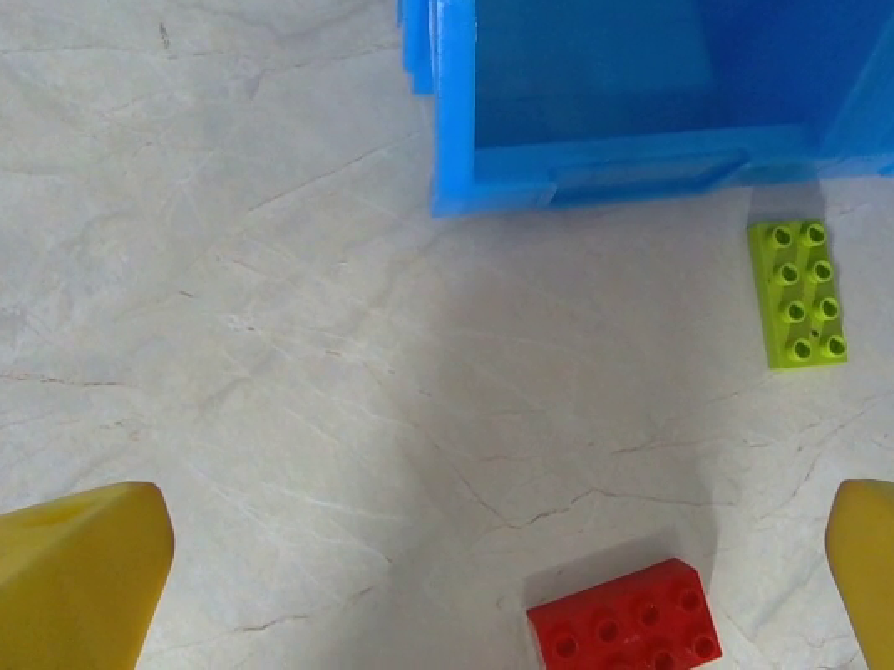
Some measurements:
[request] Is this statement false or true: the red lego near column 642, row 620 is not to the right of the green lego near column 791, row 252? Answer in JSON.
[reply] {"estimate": "true"}
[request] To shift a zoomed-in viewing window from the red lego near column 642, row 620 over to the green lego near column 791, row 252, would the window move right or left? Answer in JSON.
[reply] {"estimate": "right"}
